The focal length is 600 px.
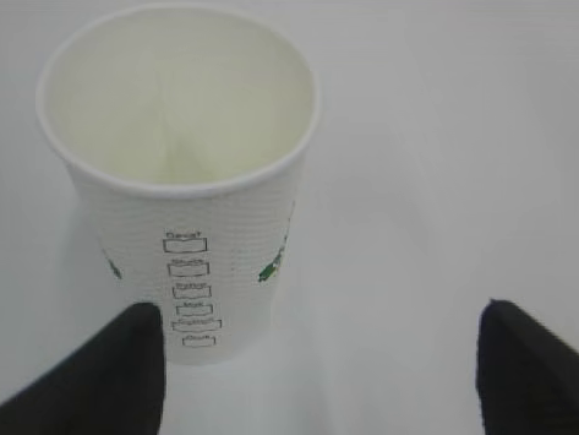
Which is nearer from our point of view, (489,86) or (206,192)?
(206,192)

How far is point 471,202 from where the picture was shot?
1.038 ft

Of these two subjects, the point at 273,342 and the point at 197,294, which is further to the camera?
the point at 273,342

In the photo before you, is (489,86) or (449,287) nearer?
(449,287)

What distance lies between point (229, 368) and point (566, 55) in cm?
32.7

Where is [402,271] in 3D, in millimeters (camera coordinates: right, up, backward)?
(53, -25, -285)

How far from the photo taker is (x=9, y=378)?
0.242m

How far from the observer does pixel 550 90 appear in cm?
38.8

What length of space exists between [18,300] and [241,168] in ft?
0.369

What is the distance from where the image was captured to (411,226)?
30.4 cm

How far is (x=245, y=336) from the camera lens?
0.790 feet

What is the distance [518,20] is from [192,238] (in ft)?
1.230

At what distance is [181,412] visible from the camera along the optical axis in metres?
0.236

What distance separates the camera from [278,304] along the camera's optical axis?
0.270m

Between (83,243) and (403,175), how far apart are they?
16.8 centimetres

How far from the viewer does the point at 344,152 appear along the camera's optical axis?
339 mm

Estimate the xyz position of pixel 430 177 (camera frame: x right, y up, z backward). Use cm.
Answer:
(7.8, 2.2, -32.9)

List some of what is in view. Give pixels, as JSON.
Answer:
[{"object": "white paper cup", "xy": [181, 177]}]
